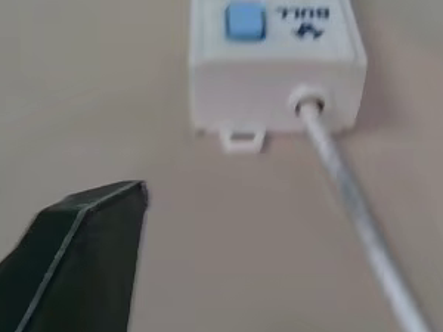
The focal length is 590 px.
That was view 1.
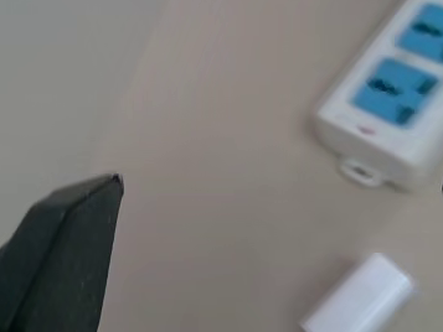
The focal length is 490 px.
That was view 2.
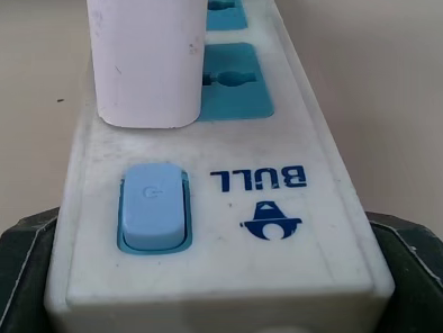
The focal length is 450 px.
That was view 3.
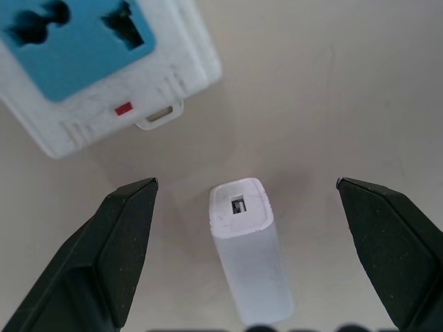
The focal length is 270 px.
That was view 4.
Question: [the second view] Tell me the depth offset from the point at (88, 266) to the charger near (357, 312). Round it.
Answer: by 4 inches

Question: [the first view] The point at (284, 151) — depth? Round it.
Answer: Somewhere near 9 inches.

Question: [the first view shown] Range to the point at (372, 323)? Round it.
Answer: Somewhere near 7 inches.

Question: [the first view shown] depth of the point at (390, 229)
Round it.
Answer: Approximately 8 inches.

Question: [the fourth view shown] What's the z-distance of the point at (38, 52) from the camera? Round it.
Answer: The depth is 3 inches.

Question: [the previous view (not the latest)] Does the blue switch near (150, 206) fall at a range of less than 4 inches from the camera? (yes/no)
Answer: yes

